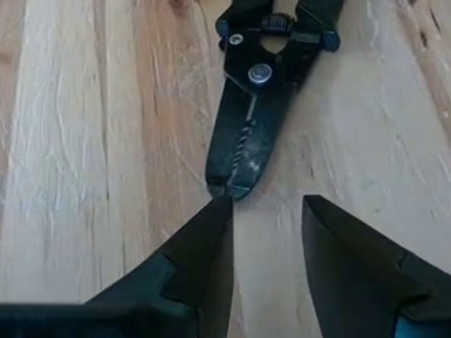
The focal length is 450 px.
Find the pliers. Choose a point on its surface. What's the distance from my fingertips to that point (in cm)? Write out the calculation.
Where the fingertips would meet: at (274, 216), depth ≈ 11.0 cm
Pliers: at (265, 95), depth ≈ 16.6 cm
Ahead = object depth - fingertip depth = 16.6 - 11.0 = 5.6 cm
Right of the fingertips ≈ 0.2 cm
Down from the fingertips ≈ -3.5 cm
Total distance = sqrt(ahead^2 + right^2 + down^2) = sqrt(5.6^2 + 0.2^2 + (-3.5)^2) = 6.6 cm
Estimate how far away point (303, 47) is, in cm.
17.5
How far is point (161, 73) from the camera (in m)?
0.191
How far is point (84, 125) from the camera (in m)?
0.185
